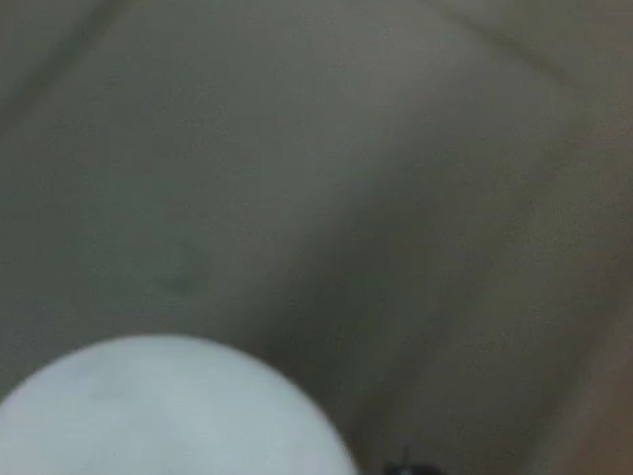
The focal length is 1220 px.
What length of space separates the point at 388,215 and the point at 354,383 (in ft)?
0.127

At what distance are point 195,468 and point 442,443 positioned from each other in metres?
0.140

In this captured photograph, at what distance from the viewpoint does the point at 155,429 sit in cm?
10.7

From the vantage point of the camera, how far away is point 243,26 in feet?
0.895

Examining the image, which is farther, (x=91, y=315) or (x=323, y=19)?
(x=323, y=19)

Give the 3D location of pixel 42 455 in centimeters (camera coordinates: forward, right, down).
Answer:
(10.6, -2.4, 1.9)

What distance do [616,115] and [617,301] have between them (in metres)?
0.047

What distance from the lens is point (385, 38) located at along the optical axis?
279mm

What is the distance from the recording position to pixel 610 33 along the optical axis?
0.291 metres

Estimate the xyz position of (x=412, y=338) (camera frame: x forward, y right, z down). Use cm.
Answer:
(24.7, 1.9, 2.0)

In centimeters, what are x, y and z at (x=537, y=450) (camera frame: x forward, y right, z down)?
(23.8, 4.1, 4.0)

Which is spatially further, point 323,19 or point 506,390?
point 323,19

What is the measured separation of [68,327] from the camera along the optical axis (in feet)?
0.758

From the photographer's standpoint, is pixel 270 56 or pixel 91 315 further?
pixel 270 56

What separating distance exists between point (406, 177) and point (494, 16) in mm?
49

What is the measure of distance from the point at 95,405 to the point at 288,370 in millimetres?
130

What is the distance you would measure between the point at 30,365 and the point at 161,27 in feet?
0.278

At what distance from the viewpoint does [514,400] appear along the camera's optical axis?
246 millimetres

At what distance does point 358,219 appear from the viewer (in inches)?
10.09

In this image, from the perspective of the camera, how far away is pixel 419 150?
0.877ft

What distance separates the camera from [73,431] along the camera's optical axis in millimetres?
107
